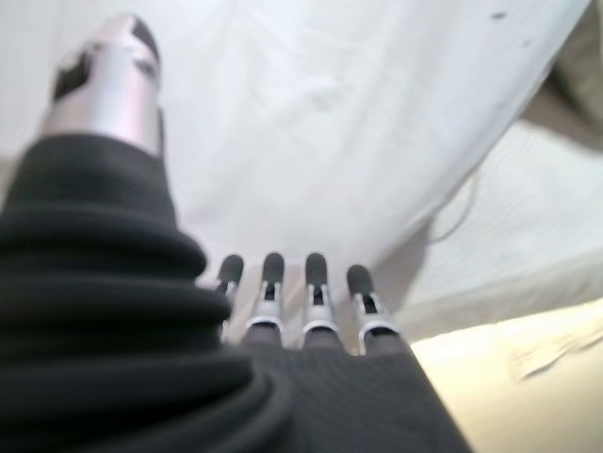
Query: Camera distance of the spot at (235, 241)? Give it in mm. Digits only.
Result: 264
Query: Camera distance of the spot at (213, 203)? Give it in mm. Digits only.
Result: 258
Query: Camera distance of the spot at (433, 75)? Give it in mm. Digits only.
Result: 336
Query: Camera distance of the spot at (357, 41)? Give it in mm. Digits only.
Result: 328
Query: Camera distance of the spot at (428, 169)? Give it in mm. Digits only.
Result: 321
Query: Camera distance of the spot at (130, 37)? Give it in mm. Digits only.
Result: 83
